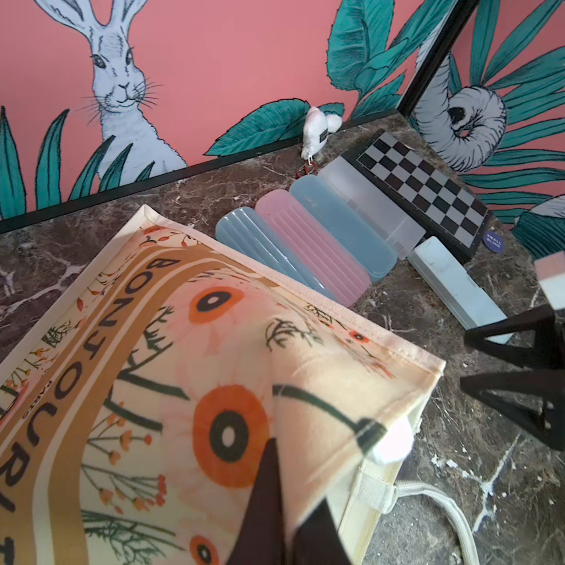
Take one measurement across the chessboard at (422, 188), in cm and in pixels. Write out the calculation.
Real size ≈ 27.8 cm
Edges: (370, 142), (480, 240)
Size in pixels = √((480 − 370)² + (240 − 142)²) = 147 px
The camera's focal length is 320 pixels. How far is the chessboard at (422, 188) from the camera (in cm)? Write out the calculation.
Distance from the camera = focal length × real size ÷ size in pixels = 320 × 27.8 ÷ 147 = 60.5 cm
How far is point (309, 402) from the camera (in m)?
0.091
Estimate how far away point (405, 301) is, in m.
0.529
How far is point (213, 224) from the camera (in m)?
0.502
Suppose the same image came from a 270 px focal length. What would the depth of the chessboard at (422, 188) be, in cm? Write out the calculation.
Distance from the camera = focal length × real size ÷ size in pixels = 270 × 27.8 ÷ 147 = 51.1 cm
